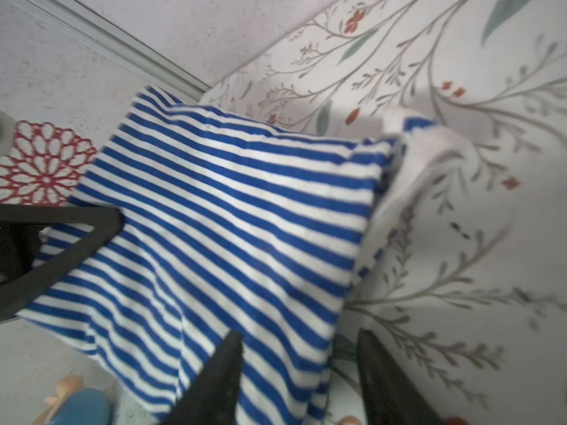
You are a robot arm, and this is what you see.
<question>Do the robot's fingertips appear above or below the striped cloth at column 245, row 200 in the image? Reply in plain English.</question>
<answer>In the image, the robot's fingertips are below the striped cloth at column 245, row 200.</answer>
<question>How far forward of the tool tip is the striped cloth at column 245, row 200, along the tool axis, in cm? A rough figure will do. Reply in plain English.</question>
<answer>In the gripper's forward direction, the gap from the tips to the striped cloth at column 245, row 200 measures 6 centimeters.</answer>
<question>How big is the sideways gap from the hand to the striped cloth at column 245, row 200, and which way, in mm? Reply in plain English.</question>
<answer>For the fingers to line up with the striped cloth at column 245, row 200, the hand should shift 33 millimeters to the left.</answer>
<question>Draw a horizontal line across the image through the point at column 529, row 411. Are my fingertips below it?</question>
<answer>No.</answer>
